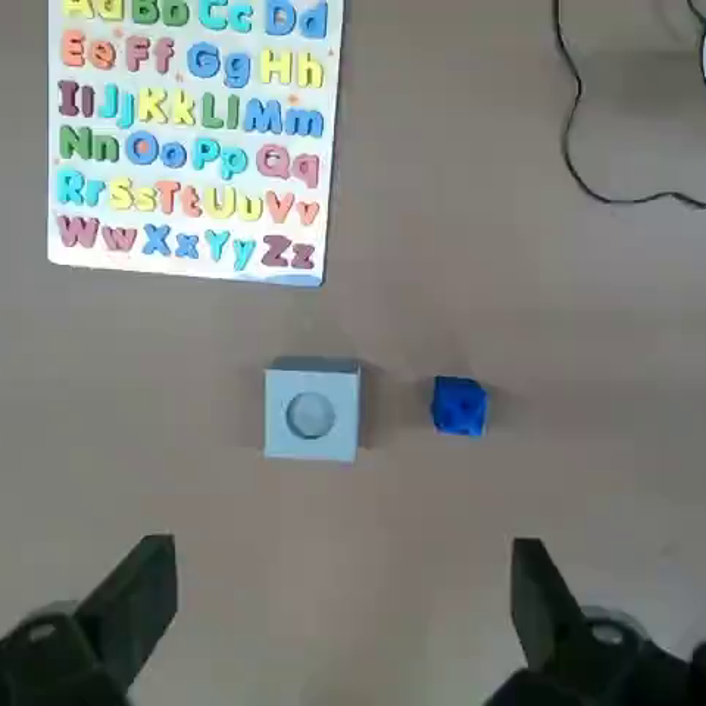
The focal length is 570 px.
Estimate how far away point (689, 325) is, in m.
0.626
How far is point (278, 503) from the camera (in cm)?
66.6
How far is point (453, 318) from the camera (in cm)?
62.7
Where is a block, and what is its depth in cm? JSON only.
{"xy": [312, 418], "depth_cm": 57.9}
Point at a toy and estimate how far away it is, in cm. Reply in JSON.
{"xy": [458, 406], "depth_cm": 56.3}
